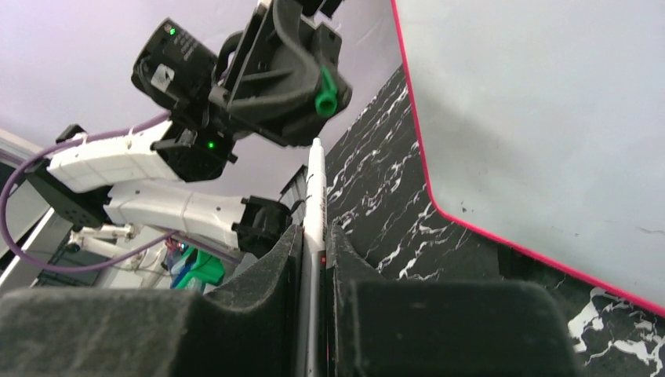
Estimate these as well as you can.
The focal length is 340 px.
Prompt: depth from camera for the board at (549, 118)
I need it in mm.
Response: 214 millimeters from the camera.

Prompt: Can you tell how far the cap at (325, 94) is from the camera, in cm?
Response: Close to 18.4 centimeters.

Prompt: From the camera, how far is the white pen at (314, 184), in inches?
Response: That's 6.2 inches.

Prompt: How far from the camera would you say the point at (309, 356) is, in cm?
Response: 9.3 centimeters, roughly.

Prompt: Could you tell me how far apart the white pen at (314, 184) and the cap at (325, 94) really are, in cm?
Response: About 5.7 centimeters.

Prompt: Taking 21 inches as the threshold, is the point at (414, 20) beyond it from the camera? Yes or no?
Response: no

